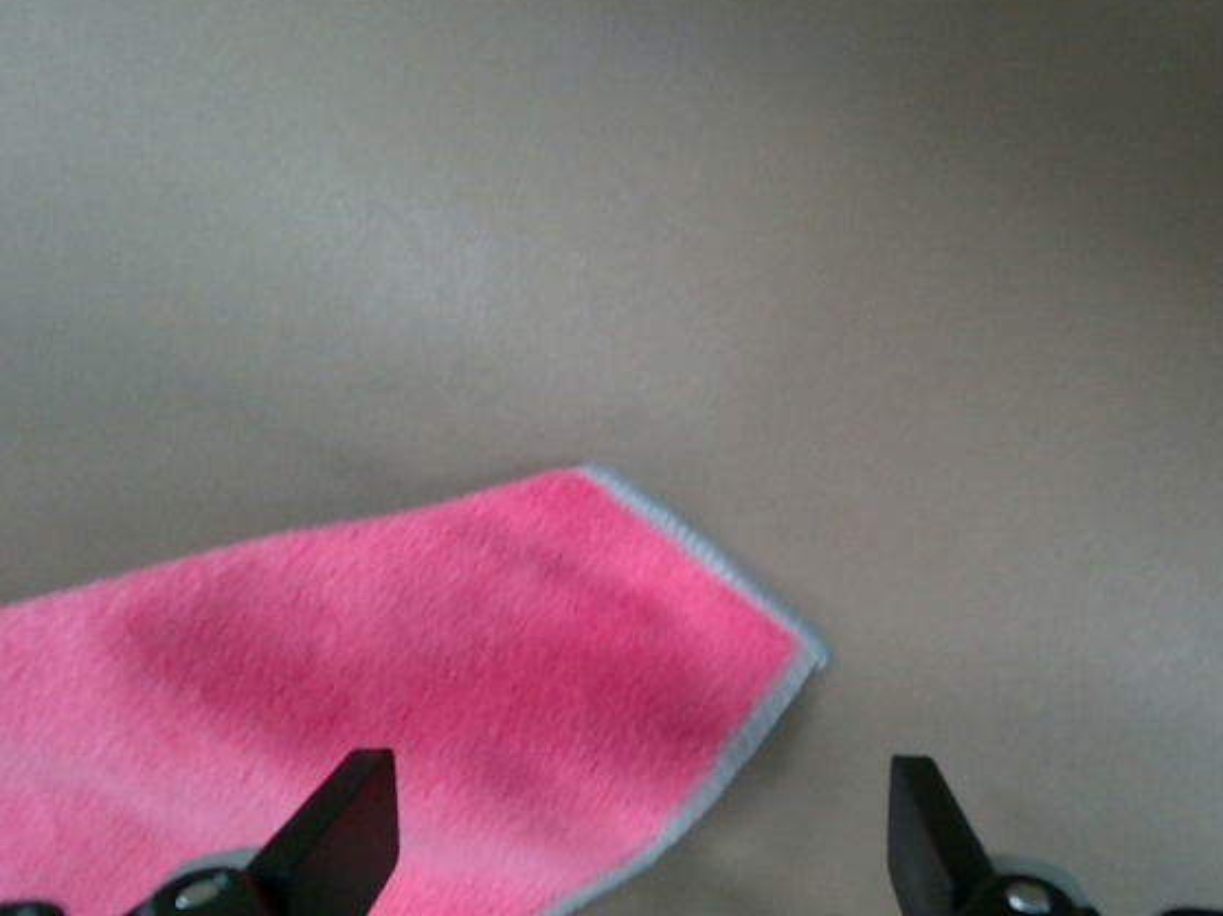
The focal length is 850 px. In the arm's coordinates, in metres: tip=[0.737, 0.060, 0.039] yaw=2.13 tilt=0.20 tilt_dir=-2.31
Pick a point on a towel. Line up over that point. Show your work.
Towel: at (567, 668)
Spot straight below the gripper: (667, 732)
Error right in the picture ≈ -0.022 m
Error up in the picture ≈ 0.015 m
Picture right, in the arm's axes = (cos(yaw), sin(yaw)) = (cos(2.13), sin(2.13)) = (-0.531, 0.848)
Picture up, in the arm's axes = (-sin(yaw), cos(yaw)) = (-0.848, -0.531)
Move = error right × picture right + error up × picture up = -0.022 × (-0.531, 0.848) + 0.015 × (-0.848, -0.531) = (-0.001, -0.027) m
Goal = tip + move = (0.737, 0.060) + (-0.001, -0.027) = (0.736, 0.033) m
Length of the move = √((-0.001)² + (-0.027)²) = 0.027 m
Lined up before the move (within 0.02 m)? 0.027 ≥ 0.02, so no
